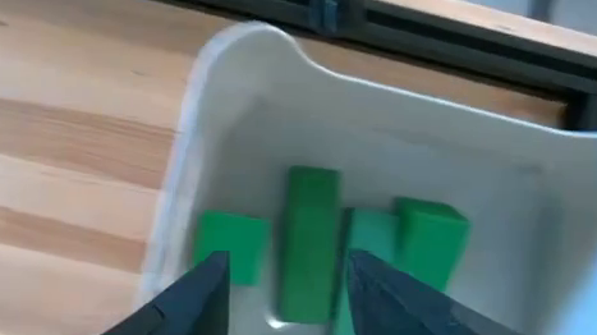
Which direction, left or right, is a sideways-moving arm going if it passes over the green block at (312,192) before the green bar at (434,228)? right
If the photo were cut along a vertical line running between the green block at (312,192) and the green bar, which piece would hold the green block at (312,192), the left or right one? left
